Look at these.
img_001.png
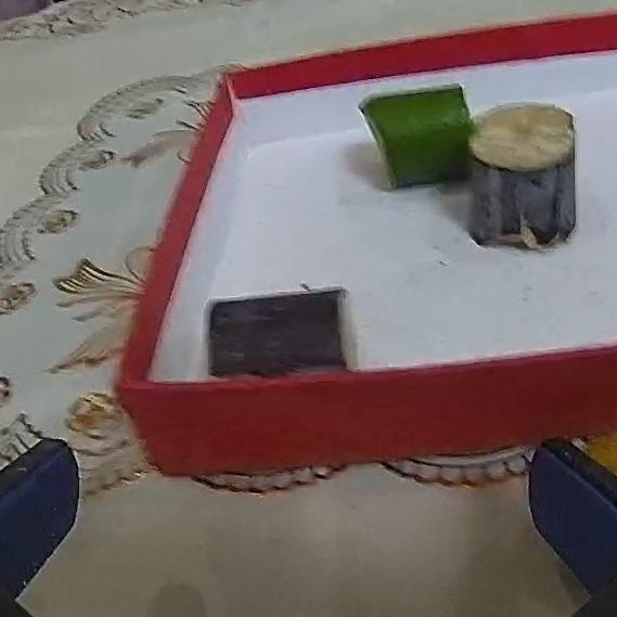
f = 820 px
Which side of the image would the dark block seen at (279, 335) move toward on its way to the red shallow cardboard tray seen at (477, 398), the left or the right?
right
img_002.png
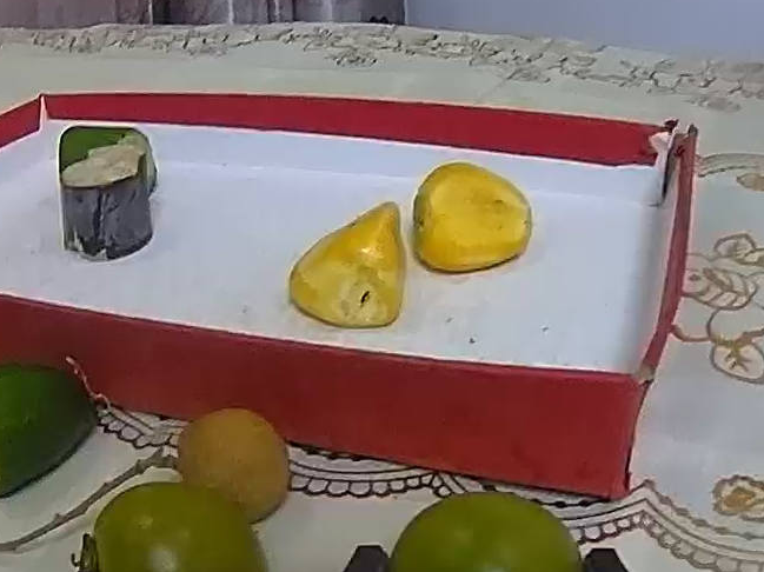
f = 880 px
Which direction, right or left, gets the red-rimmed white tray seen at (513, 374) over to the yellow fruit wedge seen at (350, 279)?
left
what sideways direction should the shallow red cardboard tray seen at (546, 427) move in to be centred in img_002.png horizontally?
left
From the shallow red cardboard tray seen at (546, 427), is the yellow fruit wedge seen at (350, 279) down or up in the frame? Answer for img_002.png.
up
